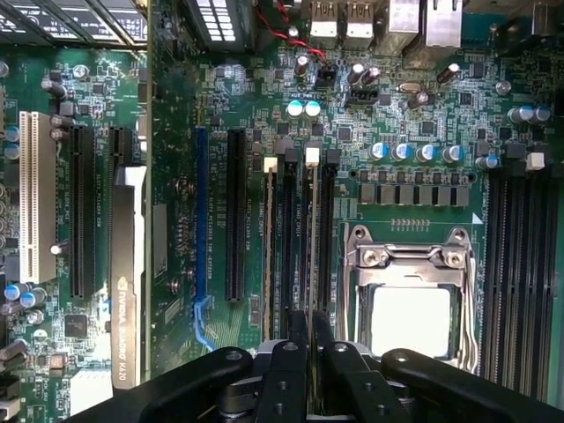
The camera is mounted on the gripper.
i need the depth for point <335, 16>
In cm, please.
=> roughly 16.9 centimetres
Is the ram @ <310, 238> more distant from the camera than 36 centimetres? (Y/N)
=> N
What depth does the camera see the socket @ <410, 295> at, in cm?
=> roughly 18.6 centimetres
